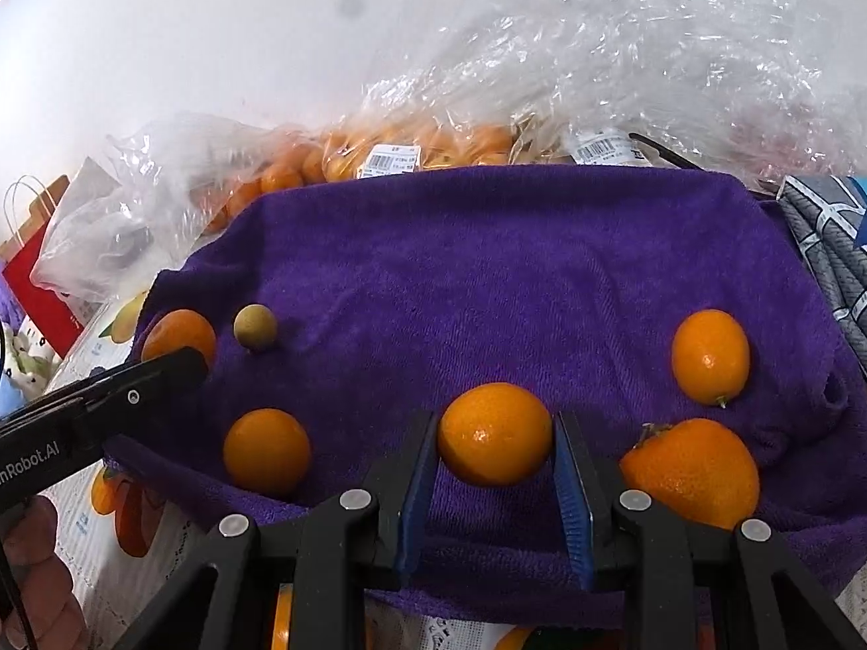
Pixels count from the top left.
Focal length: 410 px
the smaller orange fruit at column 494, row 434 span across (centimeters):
3.1
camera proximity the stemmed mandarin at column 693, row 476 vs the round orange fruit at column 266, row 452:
stemmed mandarin
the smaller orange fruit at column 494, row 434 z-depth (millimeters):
100
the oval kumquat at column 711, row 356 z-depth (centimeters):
12.9
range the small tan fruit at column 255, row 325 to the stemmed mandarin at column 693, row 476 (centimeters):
19.8
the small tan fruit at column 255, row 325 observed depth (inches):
7.2
